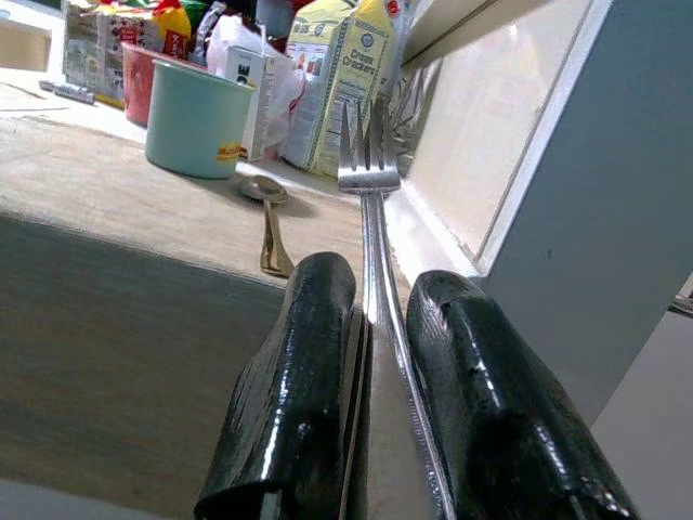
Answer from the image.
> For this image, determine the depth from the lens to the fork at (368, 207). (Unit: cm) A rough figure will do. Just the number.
16
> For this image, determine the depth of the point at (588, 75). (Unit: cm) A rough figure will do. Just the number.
17
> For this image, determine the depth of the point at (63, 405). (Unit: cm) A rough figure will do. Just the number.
23
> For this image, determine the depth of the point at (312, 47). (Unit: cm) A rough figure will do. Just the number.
48
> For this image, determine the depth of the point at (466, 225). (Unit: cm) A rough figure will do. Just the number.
23
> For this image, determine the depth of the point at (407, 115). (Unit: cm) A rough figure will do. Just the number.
55
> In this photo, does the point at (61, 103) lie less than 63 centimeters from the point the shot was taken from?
yes
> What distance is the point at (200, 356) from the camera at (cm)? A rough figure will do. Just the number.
22
